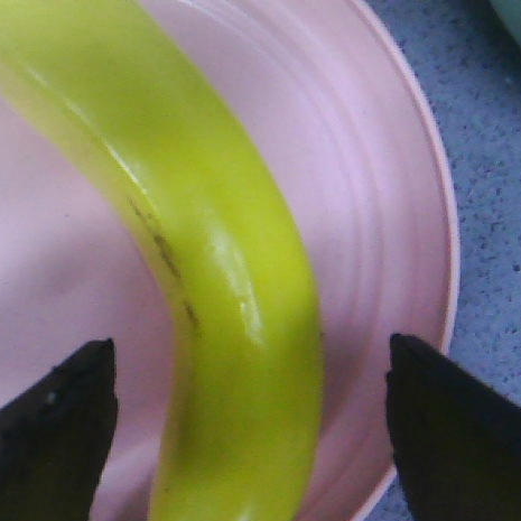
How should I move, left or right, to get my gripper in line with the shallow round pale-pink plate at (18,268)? Left.
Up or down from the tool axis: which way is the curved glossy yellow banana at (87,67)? Up.
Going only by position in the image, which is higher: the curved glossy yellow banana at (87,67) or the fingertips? The curved glossy yellow banana at (87,67).
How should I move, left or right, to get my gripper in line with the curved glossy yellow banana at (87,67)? Left.
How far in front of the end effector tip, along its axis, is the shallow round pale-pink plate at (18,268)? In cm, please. 4.2 centimeters.
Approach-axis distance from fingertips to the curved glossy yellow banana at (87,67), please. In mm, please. 18 millimeters.
